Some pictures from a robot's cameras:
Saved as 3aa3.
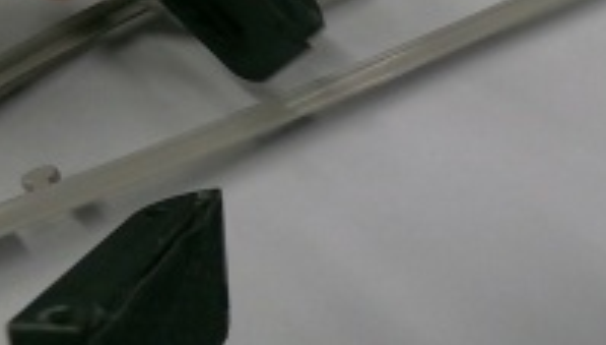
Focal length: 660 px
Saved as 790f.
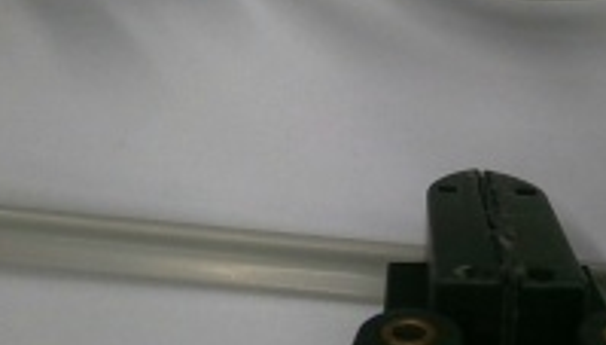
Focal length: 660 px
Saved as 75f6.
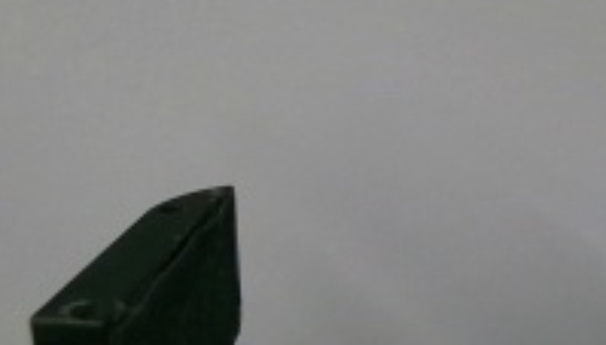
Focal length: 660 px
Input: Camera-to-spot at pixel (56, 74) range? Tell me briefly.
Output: The camera is 0.257 m from the spot at pixel (56, 74).
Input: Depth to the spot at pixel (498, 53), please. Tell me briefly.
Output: The camera is 0.235 m from the spot at pixel (498, 53).
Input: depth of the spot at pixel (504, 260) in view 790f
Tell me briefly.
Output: 0.076 m.
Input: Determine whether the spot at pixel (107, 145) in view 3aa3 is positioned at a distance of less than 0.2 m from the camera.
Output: No.
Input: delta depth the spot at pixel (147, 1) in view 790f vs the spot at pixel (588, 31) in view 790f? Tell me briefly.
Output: Around 0.024 m deeper.
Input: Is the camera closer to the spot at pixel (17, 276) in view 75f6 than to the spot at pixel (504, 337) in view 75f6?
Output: No.
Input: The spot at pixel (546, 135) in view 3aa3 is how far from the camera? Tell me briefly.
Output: Close to 0.214 m.
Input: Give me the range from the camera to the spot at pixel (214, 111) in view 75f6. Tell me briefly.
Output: Roughly 0.233 m from the viewpoint.
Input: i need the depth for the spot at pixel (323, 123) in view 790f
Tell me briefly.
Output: 0.142 m, roughly.
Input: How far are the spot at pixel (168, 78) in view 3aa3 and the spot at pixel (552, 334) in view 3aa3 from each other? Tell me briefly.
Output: About 0.164 m, straight-line.
